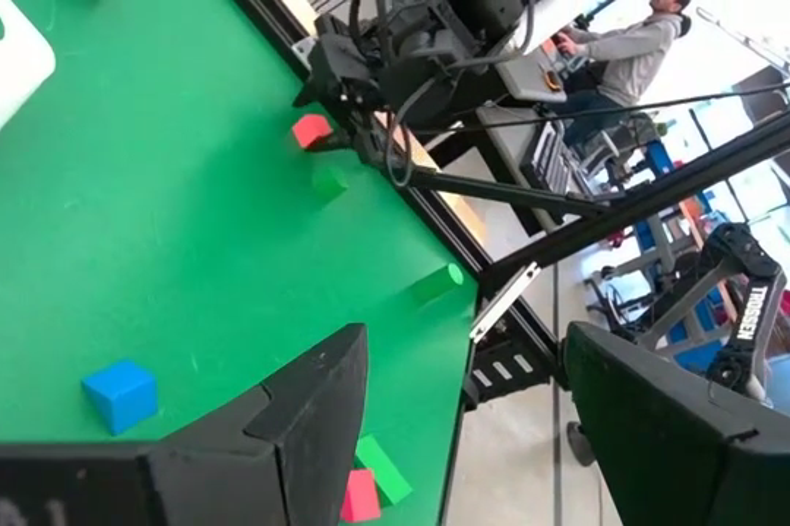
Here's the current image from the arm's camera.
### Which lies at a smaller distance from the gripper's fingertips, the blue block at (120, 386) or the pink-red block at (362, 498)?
blue block

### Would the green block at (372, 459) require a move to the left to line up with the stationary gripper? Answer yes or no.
no

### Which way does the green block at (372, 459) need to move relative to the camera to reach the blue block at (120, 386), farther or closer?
closer

